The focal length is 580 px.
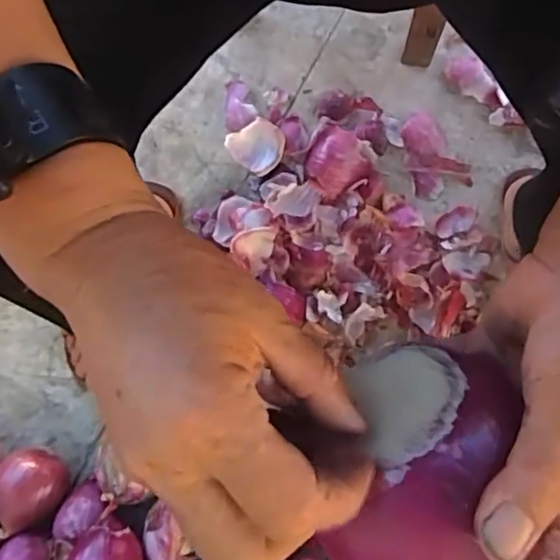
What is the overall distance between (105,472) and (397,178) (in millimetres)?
485

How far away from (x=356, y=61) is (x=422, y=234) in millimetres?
254

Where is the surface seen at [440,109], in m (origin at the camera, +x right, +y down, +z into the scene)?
(0.211, -0.222, 0.730)

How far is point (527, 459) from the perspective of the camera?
0.20 m

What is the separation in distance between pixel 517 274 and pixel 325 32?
604mm

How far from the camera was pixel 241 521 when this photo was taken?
18.7cm

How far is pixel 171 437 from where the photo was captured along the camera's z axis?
176 millimetres

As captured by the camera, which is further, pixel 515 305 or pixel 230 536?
pixel 515 305

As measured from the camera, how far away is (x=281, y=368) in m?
0.21

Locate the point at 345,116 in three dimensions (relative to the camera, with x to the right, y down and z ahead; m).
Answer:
(0.086, -0.213, 0.737)

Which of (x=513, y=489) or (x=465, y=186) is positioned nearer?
(x=513, y=489)

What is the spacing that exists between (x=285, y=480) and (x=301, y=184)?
574 millimetres

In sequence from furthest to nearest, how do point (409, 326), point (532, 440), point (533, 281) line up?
point (409, 326)
point (533, 281)
point (532, 440)

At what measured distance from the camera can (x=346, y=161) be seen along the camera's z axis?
0.70m

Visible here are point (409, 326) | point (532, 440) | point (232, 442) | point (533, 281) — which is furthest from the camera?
point (409, 326)

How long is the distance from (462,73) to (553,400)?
623 mm

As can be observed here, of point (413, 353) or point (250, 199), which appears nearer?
point (413, 353)

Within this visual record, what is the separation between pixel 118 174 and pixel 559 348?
17.7 cm

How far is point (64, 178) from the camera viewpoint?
8.25 inches

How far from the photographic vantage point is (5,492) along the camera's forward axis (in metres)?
0.67

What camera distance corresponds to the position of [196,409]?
0.17m

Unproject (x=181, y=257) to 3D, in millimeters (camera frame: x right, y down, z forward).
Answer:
(-33, -8, 204)

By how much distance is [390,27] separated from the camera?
750 millimetres
